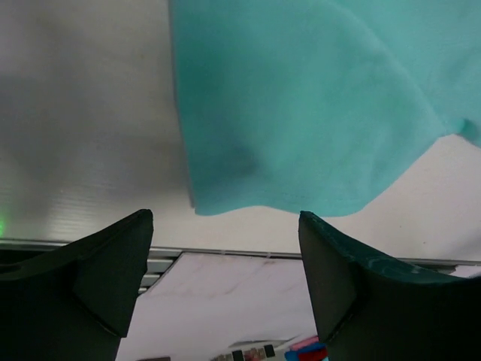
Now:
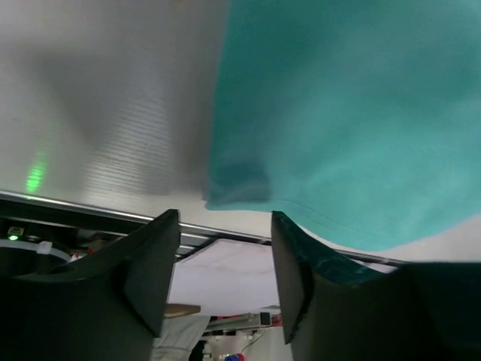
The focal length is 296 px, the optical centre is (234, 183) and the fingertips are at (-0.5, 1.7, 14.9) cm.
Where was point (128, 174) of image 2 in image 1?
[98, 201]
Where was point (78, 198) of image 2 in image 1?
[45, 235]
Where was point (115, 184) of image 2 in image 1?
[85, 213]
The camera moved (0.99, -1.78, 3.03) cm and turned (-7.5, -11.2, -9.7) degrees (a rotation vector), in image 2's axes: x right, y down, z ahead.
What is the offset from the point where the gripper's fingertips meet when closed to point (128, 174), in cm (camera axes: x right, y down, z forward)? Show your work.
In image 1: (98, 201)
Lens distortion: small
With the camera's turn undone = (98, 201) rotated by (7.5, 11.2, 9.7) degrees = (165, 145)
Shift in x = 165 - 128 = 37 px
Pixels from centre = 165 - 234 = -69 px
Depth = (focal length × move right - pixels from centre × move ahead) / shift = (296 × 0.99 - (-69) × 3.03) / 37 = (293.04 - (-209.07)) / 37 = 502.11 / 37 = 13.6 cm
Right of the camera = (x - centre x) × depth / focal length = (128 - 234) × 13.6 / 296 = -4.9 cm
Down from the camera = (y - centre y) × depth / focal length = (174 - 183) × 13.6 / 296 = -0.4 cm
Offset = (right, down, depth) - fingertips = (-4.9, -0.4, 13.6) - (-0.5, 1.7, 14.9) = (-4.4, -2.1, -1.3) cm
If I closed now, would that point be between the fingertips? no
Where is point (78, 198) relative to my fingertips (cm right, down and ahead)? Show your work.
In image 1: (45, 235)
Lens distortion: small
With the camera's turn undone = (45, 235) rotated by (7.5, 11.2, 9.7) degrees = (117, 168)
Shift in x = 117 - 78 = 39 px
Pixels from centre = 117 - 234 = -117 px
Depth = (focal length × move right - pixels from centre × move ahead) / shift = (296 × 0.99 - (-117) × 3.03) / 39 = (293.04 - (-354.51)) / 39 = 647.55 / 39 = 16.6 cm
Right of the camera = (x - centre x) × depth / focal length = (78 - 234) × 16.6 / 296 = -8.7 cm
Down from the camera = (y - centre y) × depth / focal length = (198 - 183) × 16.6 / 296 = 0.8 cm
Offset = (right, down, depth) - fingertips = (-8.7, 0.8, 16.6) - (-0.5, 1.7, 14.9) = (-8.2, -0.9, 1.7) cm
If I closed now, would that point be between the fingertips? no
